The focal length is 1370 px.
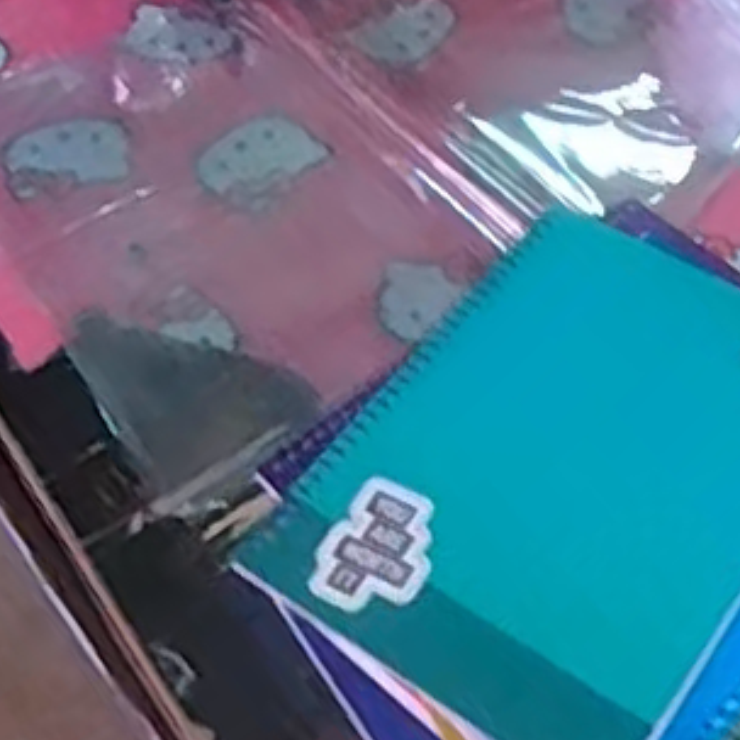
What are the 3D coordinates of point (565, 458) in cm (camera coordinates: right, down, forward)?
(7.0, 3.1, 48.9)

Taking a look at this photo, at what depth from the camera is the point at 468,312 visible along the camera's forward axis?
0.524m

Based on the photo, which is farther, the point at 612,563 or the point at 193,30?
the point at 193,30

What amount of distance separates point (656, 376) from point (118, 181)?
49.1 cm

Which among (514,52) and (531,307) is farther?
(514,52)

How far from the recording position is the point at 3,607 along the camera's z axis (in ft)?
5.645

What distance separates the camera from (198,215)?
84.0 cm

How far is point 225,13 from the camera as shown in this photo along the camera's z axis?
1.006 m

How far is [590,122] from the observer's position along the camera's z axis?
0.875 meters

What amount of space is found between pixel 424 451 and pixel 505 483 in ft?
0.102

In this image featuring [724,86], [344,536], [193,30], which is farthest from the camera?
[193,30]

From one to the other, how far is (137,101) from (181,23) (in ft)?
0.223

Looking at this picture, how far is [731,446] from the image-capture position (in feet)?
1.587

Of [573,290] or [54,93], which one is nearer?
[573,290]

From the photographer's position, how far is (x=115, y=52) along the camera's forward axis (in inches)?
38.31

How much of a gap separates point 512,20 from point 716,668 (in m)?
0.637

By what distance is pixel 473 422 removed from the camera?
1.637 feet

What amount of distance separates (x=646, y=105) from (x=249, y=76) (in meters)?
0.304

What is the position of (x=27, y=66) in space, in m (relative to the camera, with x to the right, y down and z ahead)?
(-0.246, -0.218, 0.984)

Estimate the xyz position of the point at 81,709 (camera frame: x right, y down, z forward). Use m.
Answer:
(-0.345, 0.404, 1.739)

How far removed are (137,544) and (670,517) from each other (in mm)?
333

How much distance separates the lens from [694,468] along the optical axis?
0.479 meters

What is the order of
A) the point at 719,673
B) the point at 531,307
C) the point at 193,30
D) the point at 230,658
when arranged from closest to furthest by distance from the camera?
the point at 719,673, the point at 531,307, the point at 230,658, the point at 193,30
